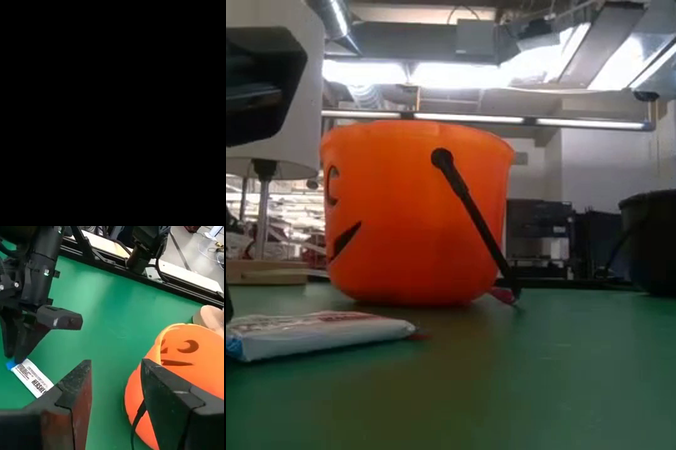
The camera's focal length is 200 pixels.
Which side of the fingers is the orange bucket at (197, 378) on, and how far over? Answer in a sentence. For the fingers to line up with the orange bucket at (197, 378), the hand should shift 16.4 centimeters to the right.
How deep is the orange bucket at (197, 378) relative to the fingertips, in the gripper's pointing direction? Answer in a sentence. For the fingertips to be even with the orange bucket at (197, 378), the arm must advance 20.4 centimeters.
